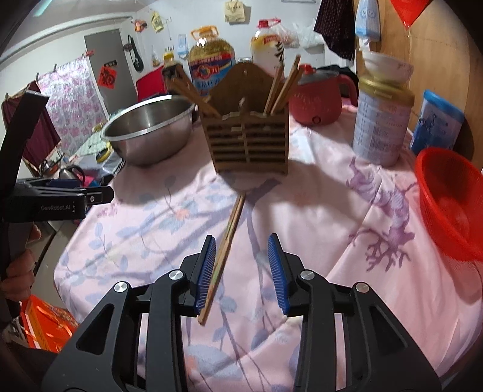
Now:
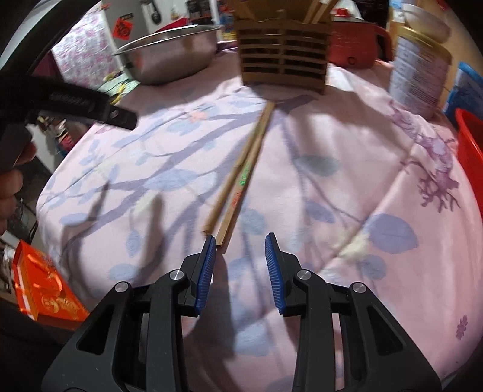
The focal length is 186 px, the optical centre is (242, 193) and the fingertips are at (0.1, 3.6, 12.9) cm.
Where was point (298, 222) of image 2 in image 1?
[256, 303]
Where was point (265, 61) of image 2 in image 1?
[232, 152]
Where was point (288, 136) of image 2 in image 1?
[252, 231]
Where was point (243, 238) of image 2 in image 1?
[222, 315]
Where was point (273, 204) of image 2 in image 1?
[241, 292]
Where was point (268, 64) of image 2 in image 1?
[235, 154]
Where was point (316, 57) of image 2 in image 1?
[277, 144]
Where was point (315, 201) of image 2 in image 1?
[269, 287]
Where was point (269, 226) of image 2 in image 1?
[238, 307]
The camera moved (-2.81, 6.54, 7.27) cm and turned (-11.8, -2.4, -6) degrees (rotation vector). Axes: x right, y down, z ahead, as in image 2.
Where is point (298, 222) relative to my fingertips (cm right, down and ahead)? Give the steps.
Same point in image 1: (256, 303)
Lens distortion: large, but it mostly cancels out here
Corrected for the turn = (256, 303) rotated by (11.8, 2.4, 6) degrees = (254, 258)
Parallax in x = 254 - 298 = -44 px
Pixels from centre = 254 - 242 = 12 px
Depth = (focal length * move right - pixels from centre * move ahead) / parallax = (186 * (-2.81) - 12 * 7.27) / (-44) = (-522.66 - 87.24) / (-44) = -609.9 / (-44) = 13.9 cm
Right of the camera ~ 4.4 cm
Down from the camera ~ 2.3 cm
From the fingertips = (right, down, depth) - fingertips = (4.4, 2.3, 13.9) - (0.1, 3.6, 12.9) = (4.3, -1.3, 1.0) cm
Between the fingers? maybe
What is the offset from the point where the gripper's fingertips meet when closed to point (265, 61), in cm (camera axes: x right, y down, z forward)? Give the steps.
Same point in image 1: (232, 152)
Lens distortion: too large to triangulate
Depth by eye ~ 23.2 cm
Right of the camera ~ 3.6 cm
Down from the camera ~ -20.3 cm
From the fingertips = (right, down, depth) - fingertips = (3.6, -20.3, 23.2) - (0.1, 3.6, 12.9) = (3.5, -23.9, 10.3) cm
Between the fingers? no
